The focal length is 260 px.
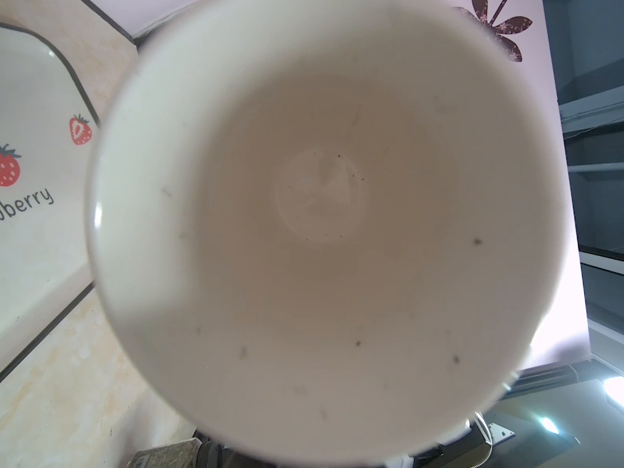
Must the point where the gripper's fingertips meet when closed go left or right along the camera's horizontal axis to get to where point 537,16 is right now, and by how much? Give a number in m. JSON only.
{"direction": "right", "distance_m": 0.546}

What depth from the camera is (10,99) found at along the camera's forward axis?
256 mm

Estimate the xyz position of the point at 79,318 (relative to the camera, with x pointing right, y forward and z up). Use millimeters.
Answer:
(-264, 289, -90)

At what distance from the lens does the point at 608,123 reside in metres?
2.07

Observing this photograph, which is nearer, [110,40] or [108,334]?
[108,334]

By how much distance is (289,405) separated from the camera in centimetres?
6.4

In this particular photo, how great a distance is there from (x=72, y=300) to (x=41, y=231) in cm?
7.6

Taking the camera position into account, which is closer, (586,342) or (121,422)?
(121,422)

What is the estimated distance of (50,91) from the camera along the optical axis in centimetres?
30.6

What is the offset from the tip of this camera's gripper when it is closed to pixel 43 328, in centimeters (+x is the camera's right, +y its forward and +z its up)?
(-25.9, 15.3, -4.0)

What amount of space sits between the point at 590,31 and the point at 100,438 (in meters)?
3.49

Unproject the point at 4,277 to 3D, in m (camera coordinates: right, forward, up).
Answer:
(-0.277, 0.225, -0.036)

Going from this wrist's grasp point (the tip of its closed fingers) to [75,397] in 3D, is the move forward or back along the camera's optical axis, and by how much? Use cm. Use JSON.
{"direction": "forward", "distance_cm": 17.3}

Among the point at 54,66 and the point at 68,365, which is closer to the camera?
the point at 68,365

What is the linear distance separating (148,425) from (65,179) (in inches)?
12.60

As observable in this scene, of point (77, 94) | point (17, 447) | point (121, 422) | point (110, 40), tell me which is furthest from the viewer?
point (110, 40)

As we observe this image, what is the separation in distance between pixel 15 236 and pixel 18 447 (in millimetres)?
171

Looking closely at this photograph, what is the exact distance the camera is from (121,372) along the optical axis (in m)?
0.33

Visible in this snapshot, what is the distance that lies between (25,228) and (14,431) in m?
0.17

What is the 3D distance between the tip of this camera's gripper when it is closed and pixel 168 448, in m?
0.34

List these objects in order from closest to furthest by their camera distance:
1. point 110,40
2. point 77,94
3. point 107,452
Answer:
point 107,452
point 77,94
point 110,40

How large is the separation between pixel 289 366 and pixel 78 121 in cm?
45.0

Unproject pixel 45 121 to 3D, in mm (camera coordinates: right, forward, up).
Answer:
(-317, 291, 124)

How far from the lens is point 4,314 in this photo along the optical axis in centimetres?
22.0

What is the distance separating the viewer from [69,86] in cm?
33.7

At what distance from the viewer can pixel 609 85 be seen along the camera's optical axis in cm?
206.1

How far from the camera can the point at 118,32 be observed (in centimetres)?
48.4
